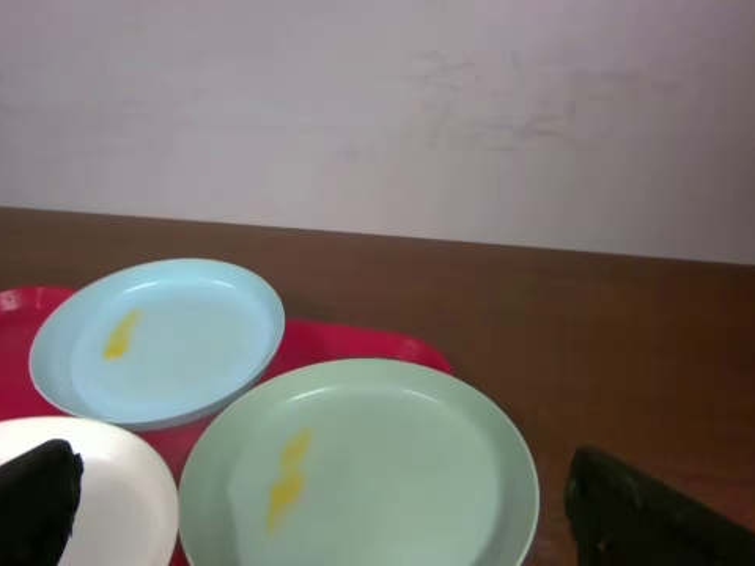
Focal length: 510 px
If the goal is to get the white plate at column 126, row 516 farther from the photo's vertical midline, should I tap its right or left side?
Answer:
right
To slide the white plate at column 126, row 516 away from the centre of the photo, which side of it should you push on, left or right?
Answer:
right
